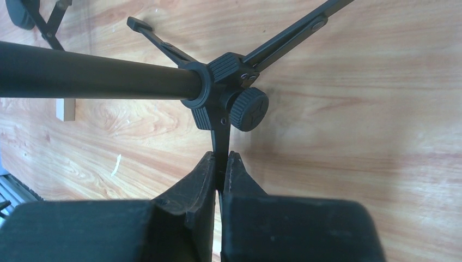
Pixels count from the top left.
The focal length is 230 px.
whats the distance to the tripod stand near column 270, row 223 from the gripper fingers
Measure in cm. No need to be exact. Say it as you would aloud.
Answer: twelve centimetres
